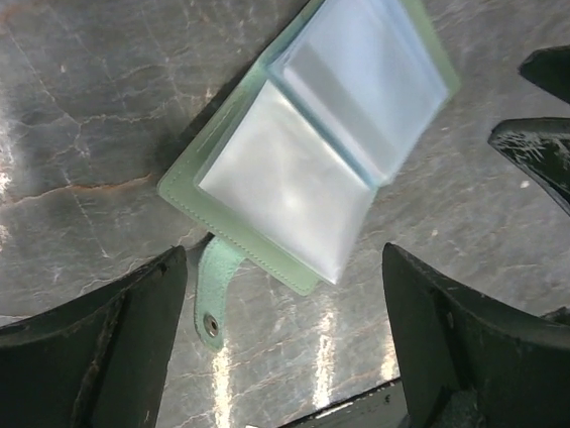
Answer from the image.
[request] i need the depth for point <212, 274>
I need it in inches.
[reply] 7.6 inches.
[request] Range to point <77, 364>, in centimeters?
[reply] 7.3 centimeters.
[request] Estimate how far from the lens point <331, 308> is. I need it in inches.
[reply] 10.0 inches.
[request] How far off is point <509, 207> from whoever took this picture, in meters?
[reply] 0.311 meters.
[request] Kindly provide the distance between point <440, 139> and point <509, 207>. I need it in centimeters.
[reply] 11.0 centimeters.
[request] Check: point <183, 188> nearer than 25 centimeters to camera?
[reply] Yes.
